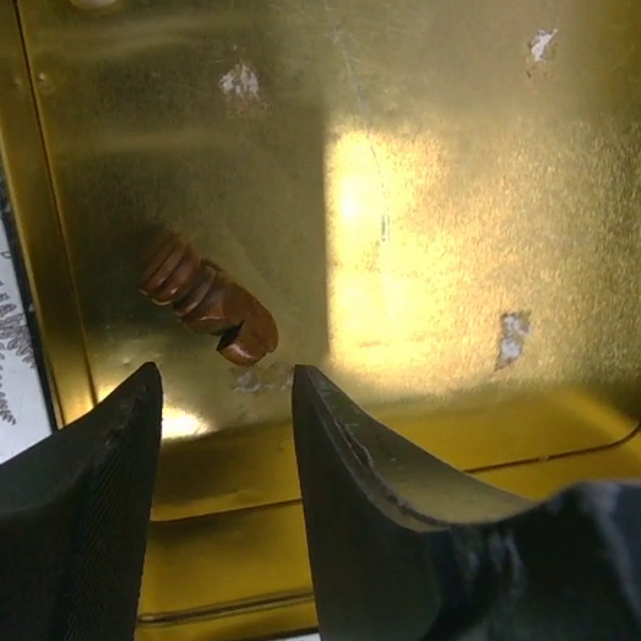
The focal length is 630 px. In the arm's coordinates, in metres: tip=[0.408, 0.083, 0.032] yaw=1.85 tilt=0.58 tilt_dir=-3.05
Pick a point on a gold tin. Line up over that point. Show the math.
Gold tin: at (484, 145)
Spot straight below the gripper: (221, 354)
Gap right in the picture ≈ 0.070 m
Gap up in the picture ≈ 0.053 m
Picture right, in the arm's axes = (cos(yaw), sin(yaw)) = (cos(1.85), sin(1.85)) = (-0.276, 0.961)
Picture up, in the arm's axes = (-sin(yaw), cos(yaw)) = (-0.961, -0.276)
Move = gap right × picture right + gap up × picture up = 0.070 × (-0.276, 0.961) + 0.053 × (-0.961, -0.276) = (-0.070, 0.053) m
Target = tip + move = (0.408, 0.083) + (-0.070, 0.053) = (0.338, 0.136) m
Length of the move = √((-0.070)² + 0.053²) = 0.088 m
Lined up before the move (within 0.02 m)? 0.088 ≥ 0.02, so no
